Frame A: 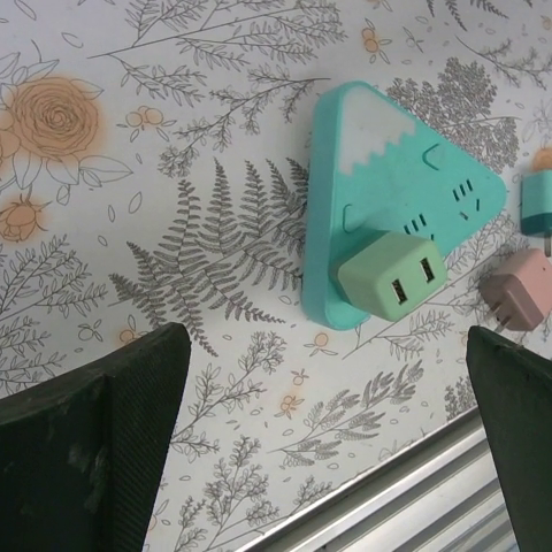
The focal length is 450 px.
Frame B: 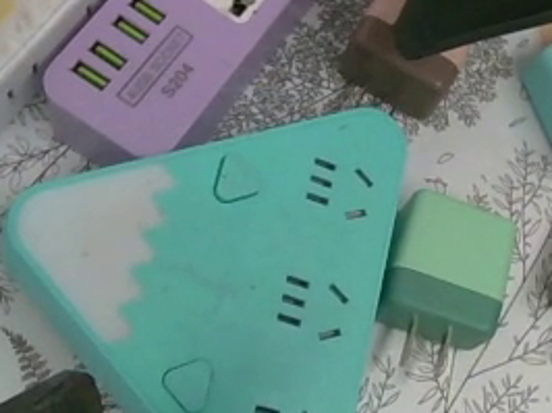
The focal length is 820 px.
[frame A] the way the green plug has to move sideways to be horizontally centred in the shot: left.
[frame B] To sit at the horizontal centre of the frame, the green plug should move left.
